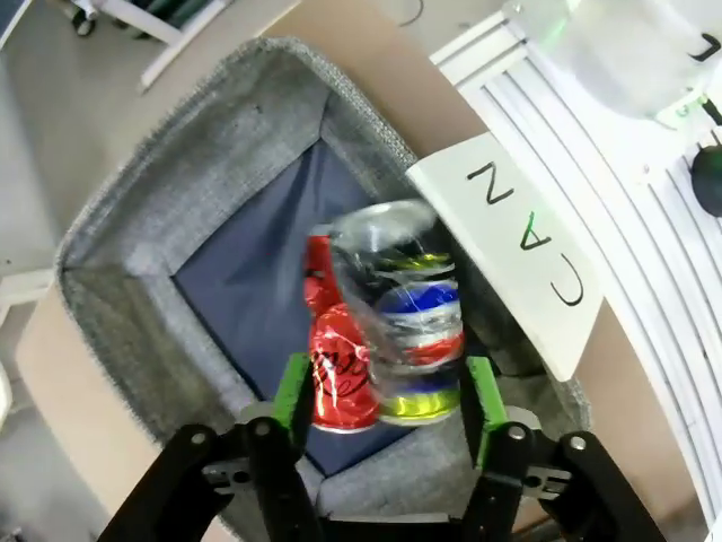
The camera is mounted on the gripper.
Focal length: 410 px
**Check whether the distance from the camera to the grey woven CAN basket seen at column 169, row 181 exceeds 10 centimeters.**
Yes

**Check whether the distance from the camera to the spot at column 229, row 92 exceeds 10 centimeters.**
Yes

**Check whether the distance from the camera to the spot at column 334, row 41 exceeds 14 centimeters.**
Yes

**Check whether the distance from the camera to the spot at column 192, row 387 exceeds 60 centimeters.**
No

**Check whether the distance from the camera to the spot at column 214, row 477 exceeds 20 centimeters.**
No

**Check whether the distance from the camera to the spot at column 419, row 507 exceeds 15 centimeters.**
Yes

